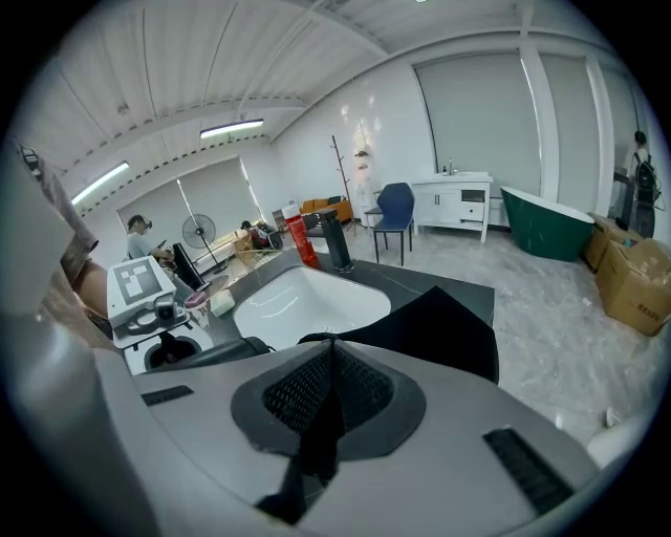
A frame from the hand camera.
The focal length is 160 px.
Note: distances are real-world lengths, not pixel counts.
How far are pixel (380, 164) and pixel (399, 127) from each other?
Straight line: 71.7 centimetres.
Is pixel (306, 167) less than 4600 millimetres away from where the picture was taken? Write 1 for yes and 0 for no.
1
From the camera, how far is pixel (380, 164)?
250.6 centimetres.
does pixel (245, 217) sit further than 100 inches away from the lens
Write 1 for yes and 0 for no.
1
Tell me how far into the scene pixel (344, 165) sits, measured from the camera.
Maybe 297.8 centimetres.
